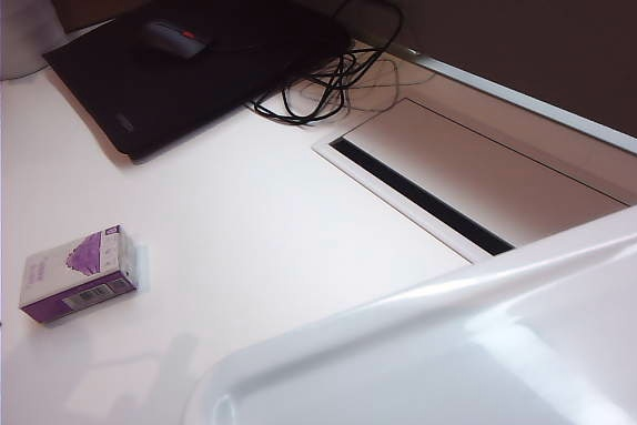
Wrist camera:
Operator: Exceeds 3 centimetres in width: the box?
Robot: Yes
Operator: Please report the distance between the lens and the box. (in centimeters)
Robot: 35.4
